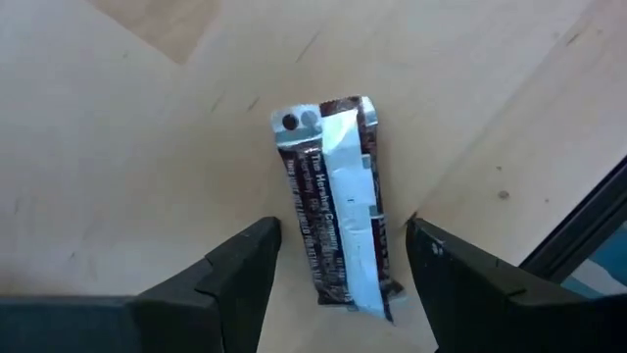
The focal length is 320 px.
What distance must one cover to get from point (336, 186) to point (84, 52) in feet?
0.26

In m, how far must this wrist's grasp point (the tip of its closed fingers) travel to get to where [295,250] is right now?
0.02

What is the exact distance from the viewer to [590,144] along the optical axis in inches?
4.35

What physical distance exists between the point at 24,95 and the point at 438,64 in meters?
0.12

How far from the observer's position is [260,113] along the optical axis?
96 mm

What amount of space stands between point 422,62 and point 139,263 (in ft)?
0.38

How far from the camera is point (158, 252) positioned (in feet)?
0.36

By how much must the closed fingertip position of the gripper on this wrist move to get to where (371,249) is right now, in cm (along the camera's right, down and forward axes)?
(0.7, 0.3, -1.0)

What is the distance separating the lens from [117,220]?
10.3 centimetres

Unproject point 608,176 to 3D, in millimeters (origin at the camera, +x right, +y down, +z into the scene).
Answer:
(108, -1, 116)

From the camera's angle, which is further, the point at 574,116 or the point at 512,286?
the point at 574,116

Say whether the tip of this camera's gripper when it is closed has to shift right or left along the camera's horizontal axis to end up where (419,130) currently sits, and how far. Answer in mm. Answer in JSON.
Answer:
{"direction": "right", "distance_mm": 24}

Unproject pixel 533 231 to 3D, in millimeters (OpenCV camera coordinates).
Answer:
(83, 20, 120)

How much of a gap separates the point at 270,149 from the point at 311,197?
20 mm

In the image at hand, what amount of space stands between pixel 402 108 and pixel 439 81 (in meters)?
0.01

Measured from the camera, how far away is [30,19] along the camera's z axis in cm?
8.3

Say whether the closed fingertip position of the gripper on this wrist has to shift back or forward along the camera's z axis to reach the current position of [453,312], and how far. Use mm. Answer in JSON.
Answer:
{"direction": "back", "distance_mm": 32}

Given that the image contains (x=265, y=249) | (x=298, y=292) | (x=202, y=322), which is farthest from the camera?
(x=298, y=292)

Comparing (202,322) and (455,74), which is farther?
(455,74)

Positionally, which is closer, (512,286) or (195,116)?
(512,286)

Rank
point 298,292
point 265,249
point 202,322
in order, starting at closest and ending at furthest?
point 202,322
point 265,249
point 298,292

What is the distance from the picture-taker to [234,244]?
0.267 ft

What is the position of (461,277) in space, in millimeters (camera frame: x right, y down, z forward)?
(34, 23, 74)

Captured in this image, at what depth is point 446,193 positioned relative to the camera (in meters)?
0.11

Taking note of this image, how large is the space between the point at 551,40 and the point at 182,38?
0.11 metres

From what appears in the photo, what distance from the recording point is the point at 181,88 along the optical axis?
92 mm

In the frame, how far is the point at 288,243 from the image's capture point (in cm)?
11.2
